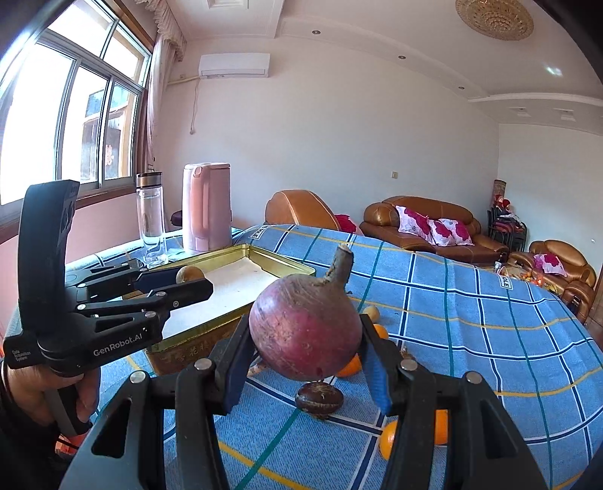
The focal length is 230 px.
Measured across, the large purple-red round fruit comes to 4 cm.
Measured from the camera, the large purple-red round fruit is 8 cm away.
